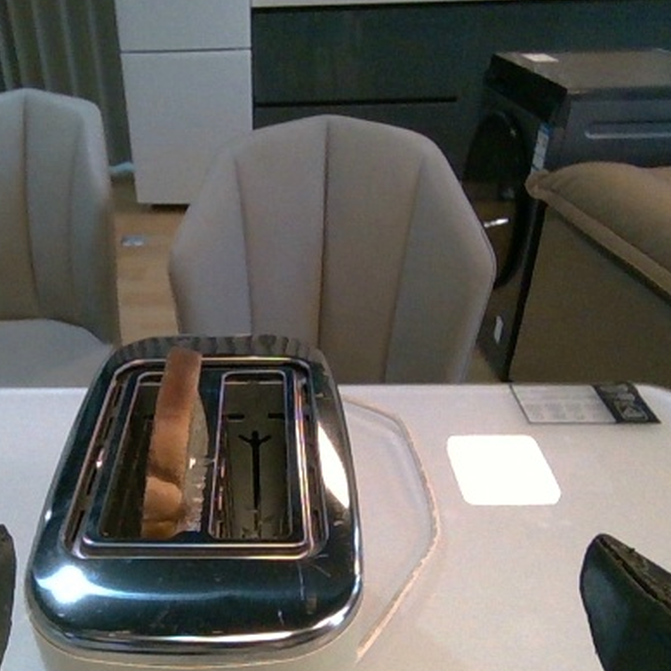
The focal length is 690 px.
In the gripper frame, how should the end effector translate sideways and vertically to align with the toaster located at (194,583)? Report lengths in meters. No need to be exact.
Go 0.03 meters left and 0.14 meters down.
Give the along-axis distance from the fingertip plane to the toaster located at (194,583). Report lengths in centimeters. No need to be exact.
Something like 14 centimeters.
